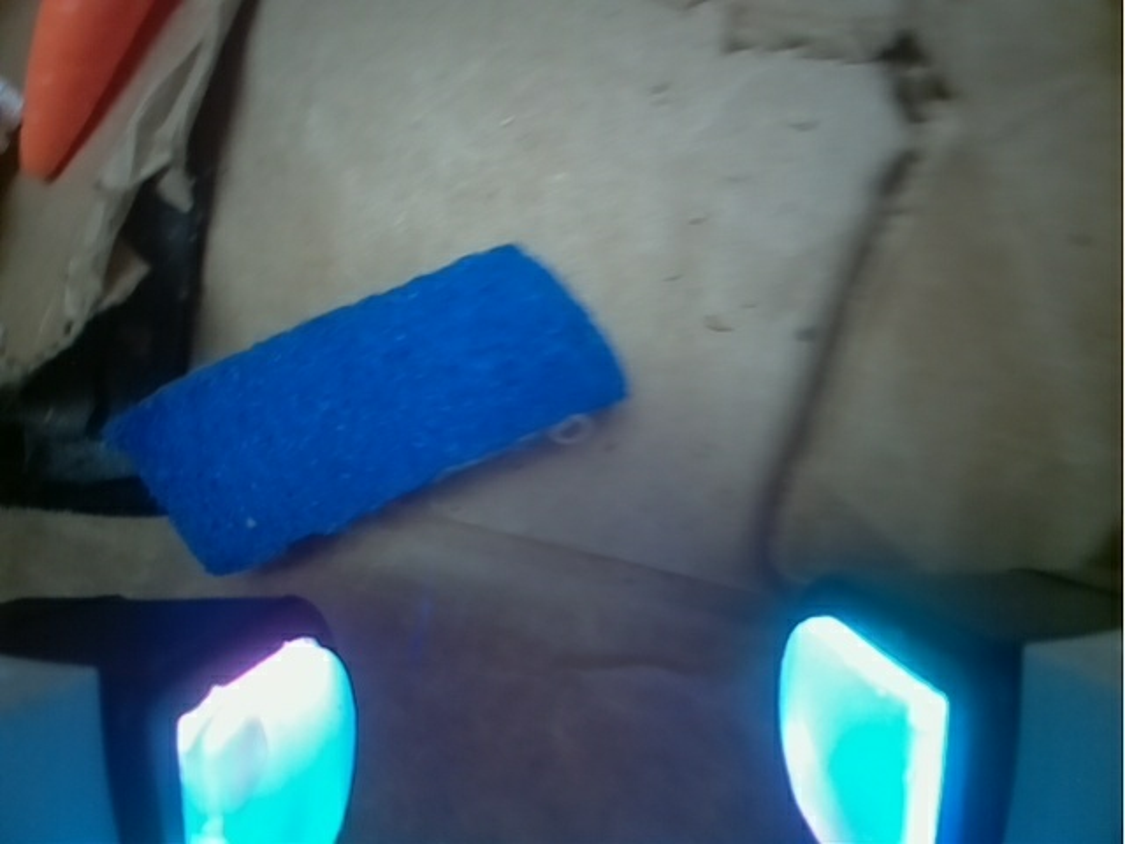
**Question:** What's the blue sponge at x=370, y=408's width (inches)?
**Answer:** Approximately 1.1 in.

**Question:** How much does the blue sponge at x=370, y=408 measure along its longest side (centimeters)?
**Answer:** Approximately 6.6 cm.

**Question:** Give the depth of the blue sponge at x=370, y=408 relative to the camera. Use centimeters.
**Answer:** Approximately 7.6 cm.

